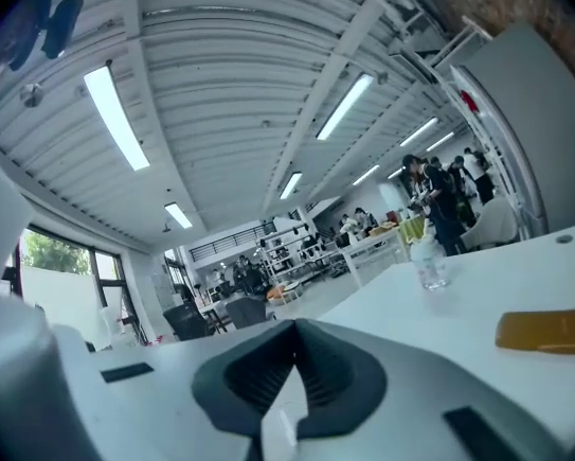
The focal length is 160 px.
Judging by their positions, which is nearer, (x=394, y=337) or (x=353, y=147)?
(x=394, y=337)

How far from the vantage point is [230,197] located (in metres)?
3.94

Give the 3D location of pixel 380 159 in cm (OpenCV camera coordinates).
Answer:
(298.6, -234.7, 451.8)

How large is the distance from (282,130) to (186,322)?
3449 mm

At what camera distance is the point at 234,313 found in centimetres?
158.0

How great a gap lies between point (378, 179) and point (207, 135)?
4.89 metres

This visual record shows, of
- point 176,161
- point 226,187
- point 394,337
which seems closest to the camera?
point 394,337

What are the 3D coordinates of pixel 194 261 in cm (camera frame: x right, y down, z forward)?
(-283.4, 90.1, 445.3)

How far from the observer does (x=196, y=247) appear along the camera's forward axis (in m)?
4.54

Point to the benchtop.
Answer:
(540, 331)

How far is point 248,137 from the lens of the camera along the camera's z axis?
235.5 cm

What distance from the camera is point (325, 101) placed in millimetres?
2112

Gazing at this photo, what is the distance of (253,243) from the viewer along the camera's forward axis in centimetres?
466.8

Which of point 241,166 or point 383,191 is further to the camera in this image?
point 383,191

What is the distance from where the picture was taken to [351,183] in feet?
15.73

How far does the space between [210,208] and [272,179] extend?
69.82 inches

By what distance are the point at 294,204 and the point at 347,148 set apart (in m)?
2.15

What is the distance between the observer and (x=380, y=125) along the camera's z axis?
9.685ft
